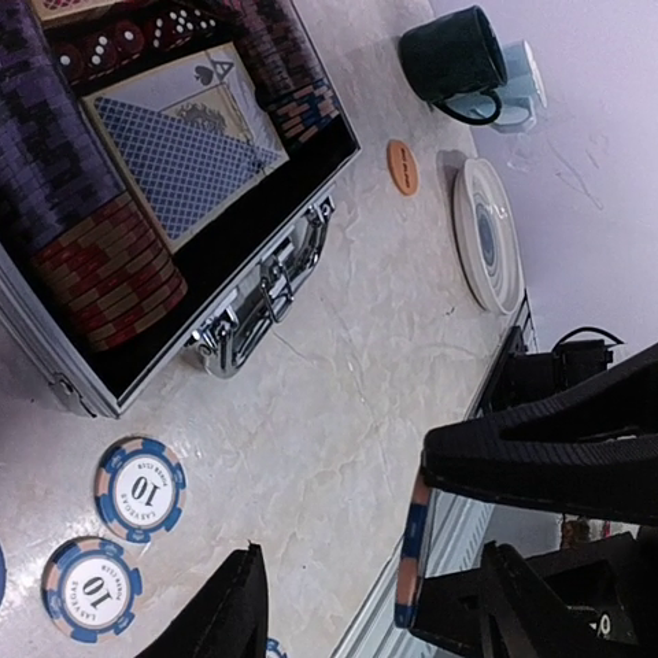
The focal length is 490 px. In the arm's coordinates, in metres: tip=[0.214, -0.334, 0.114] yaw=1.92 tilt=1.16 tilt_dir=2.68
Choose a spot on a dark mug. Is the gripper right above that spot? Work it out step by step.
Dark mug: at (451, 58)
Spot straight below the gripper: (113, 513)
Offset right in the picture ≈ 0.240 m
Offset up in the picture ≈ 0.364 m
Picture right, in the arm's axes = (cos(yaw), sin(yaw)) = (cos(1.92), sin(1.92)) = (-0.342, 0.940)
Picture up, in the arm's axes = (-sin(yaw), cos(yaw)) = (-0.940, -0.342)
Move = offset right × picture right + offset up × picture up = 0.240 × (-0.342, 0.940) + 0.364 × (-0.940, -0.342) = (-0.424, 0.101) m
Goal = tip + move = (0.214, -0.334) + (-0.424, 0.101) = (-0.210, -0.233) m
Distance to move = √((-0.424)² + 0.101²) = 0.436 m
Lined up (within 0.02 m)? 0.436 ≥ 0.02, so no
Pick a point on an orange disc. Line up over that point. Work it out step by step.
Orange disc: at (402, 163)
Spot straight below the gripper: (113, 513)
Offset right in the picture ≈ 0.224 m
Offset up in the picture ≈ 0.249 m
Picture right, in the arm's axes = (cos(yaw), sin(yaw)) = (cos(1.92), sin(1.92)) = (-0.342, 0.940)
Picture up, in the arm's axes = (-sin(yaw), cos(yaw)) = (-0.940, -0.342)
Move = offset right × picture right + offset up × picture up = 0.224 × (-0.342, 0.940) + 0.249 × (-0.940, -0.342) = (-0.311, 0.125) m
Goal = tip + move = (0.214, -0.334) + (-0.311, 0.125) = (-0.097, -0.209) m
Distance to move = √((-0.311)² + 0.125²) = 0.335 m
Lined up already (within 0.02 m)? 0.335 ≥ 0.02, so no
